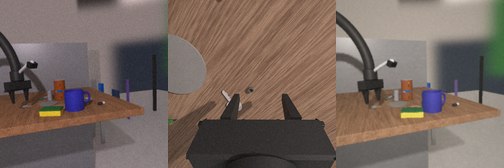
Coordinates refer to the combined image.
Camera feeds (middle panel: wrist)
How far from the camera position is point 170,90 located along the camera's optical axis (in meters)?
0.228

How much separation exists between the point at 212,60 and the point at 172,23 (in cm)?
7.1

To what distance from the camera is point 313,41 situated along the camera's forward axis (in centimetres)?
18.1

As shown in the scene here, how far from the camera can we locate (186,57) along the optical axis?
0.650ft

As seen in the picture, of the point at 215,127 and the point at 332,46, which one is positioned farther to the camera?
the point at 332,46

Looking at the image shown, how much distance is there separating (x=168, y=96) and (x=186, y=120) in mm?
62

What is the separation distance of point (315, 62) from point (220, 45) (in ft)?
0.498

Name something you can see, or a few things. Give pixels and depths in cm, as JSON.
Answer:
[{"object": "nut", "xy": [249, 90], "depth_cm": 22.4}, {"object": "coaster", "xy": [174, 64], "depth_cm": 20.4}]

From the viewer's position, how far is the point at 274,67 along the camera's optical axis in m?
0.203

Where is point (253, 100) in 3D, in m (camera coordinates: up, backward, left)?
(-0.031, -0.237, -0.003)

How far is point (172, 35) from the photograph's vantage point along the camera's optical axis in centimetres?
18.4

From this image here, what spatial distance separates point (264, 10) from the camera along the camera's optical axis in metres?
0.166

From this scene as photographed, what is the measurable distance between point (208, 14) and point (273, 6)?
3.47 inches

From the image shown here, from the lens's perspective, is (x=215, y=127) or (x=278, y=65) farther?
(x=278, y=65)

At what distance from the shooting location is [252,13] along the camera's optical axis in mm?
169

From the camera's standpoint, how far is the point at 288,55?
0.632 ft

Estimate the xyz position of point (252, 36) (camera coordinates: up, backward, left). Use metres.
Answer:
(0.069, -0.183, -0.001)
